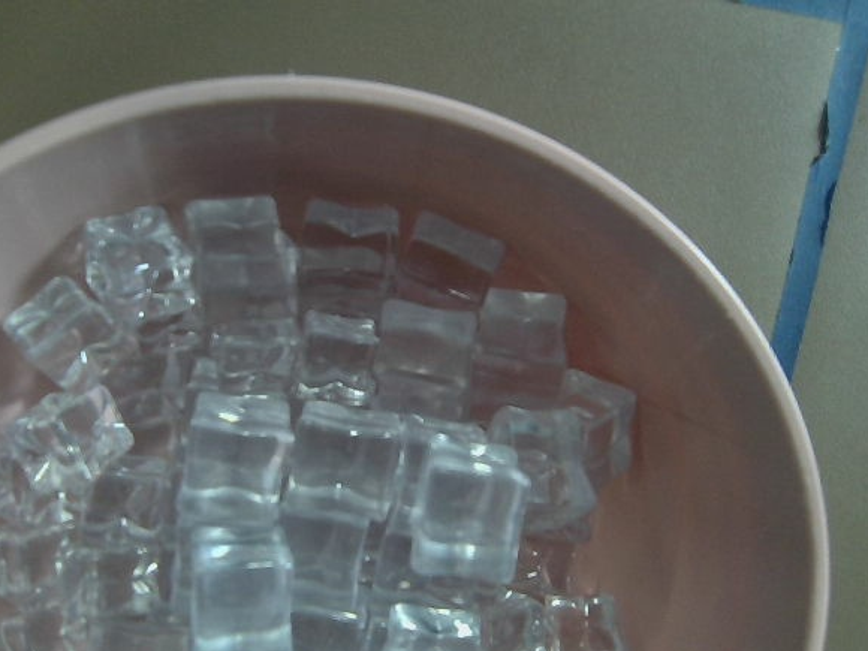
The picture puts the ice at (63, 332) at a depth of sixteen centimetres.
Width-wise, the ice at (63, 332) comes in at two centimetres.
